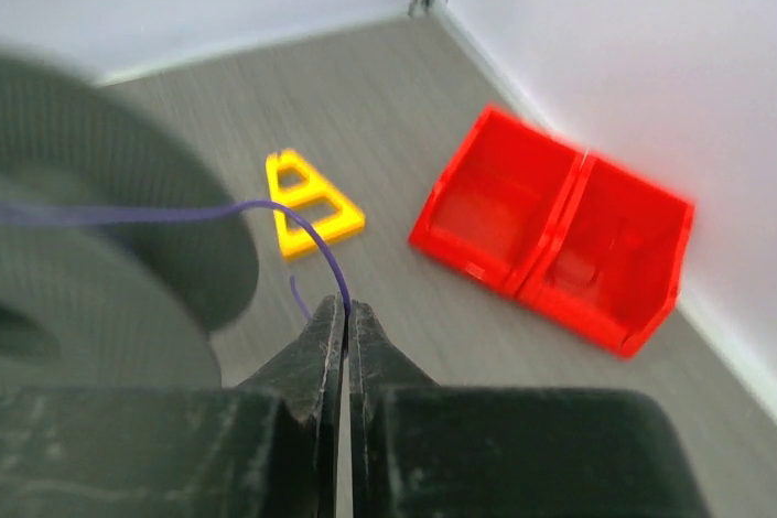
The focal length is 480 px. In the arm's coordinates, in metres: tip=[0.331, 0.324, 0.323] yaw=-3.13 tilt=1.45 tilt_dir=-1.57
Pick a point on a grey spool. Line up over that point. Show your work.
Grey spool: pixel (27, 305)
Going straight down, the gripper lands at: (312, 465)
Gap right in the picture ≈ -0.121 m
Gap up in the picture ≈ 0.015 m
Picture right, in the arm's axes = (cos(yaw), sin(yaw)) = (cos(-3.13), sin(-3.13)) = (-1.000, -0.012)
Picture up, in the arm's axes = (-sin(yaw), cos(yaw)) = (0.012, -1.000)
Move = gap right × picture right + gap up × picture up = -0.121 × (-1.000, -0.012) + 0.015 × (0.012, -1.000) = (0.121, -0.014) m
Target = tip + move = (0.331, 0.324) + (0.121, -0.014) = (0.452, 0.310) m
Length of the move = √(0.121² + (-0.014)²) = 0.122 m
Lined up before moving (within 0.02 m)? 0.122 ≥ 0.02, so no
